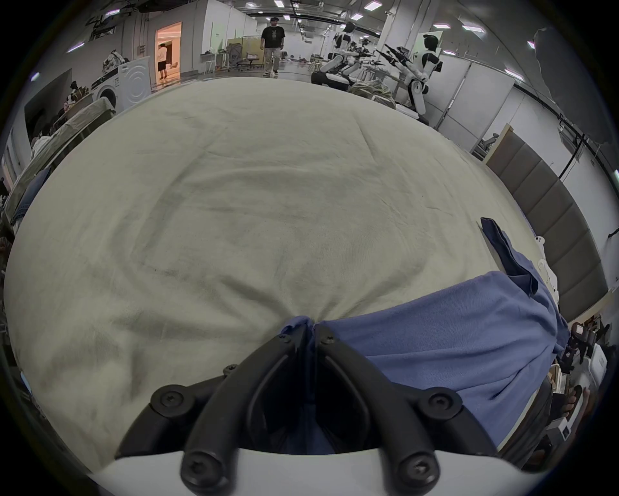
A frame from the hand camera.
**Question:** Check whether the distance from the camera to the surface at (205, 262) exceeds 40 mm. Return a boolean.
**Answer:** True

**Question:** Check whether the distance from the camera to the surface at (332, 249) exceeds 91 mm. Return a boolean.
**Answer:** True

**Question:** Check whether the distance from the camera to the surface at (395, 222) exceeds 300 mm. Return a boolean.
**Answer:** False

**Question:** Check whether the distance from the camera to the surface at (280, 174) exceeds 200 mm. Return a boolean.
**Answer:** False

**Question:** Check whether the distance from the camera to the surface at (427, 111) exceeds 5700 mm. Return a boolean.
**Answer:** False

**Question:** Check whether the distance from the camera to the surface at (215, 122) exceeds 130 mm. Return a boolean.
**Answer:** True

